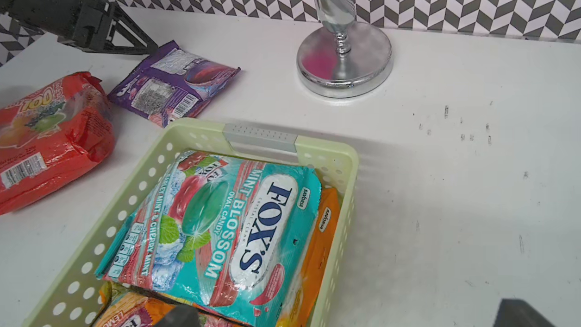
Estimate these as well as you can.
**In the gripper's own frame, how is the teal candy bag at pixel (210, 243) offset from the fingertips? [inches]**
3.9 inches to the left, then 4.1 inches down, then 5.2 inches forward.

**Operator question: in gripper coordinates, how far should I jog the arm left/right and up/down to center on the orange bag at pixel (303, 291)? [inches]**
0.9 inches to the left, then 5.5 inches down.

